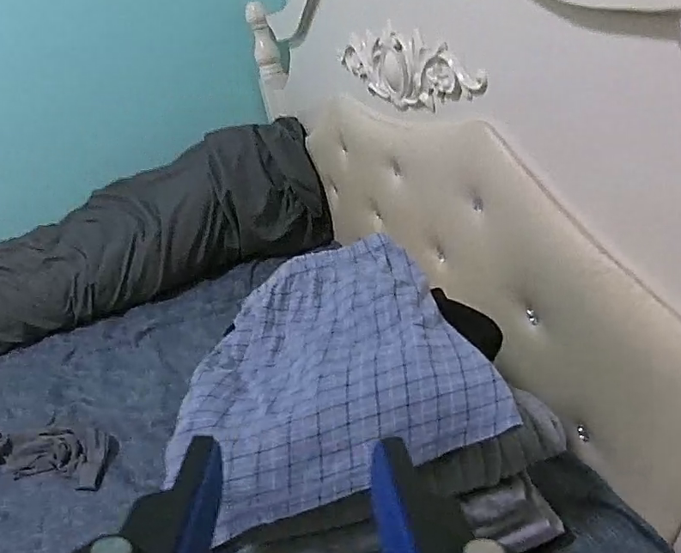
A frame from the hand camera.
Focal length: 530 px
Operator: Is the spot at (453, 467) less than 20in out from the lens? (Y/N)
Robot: Y
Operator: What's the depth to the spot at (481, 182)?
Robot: 22.3in
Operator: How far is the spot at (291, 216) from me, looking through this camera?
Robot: 42.3in
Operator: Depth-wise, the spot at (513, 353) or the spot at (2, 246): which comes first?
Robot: the spot at (513, 353)
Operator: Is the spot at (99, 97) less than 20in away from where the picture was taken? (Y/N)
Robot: N
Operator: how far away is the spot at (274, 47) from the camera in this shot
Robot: 49.8in
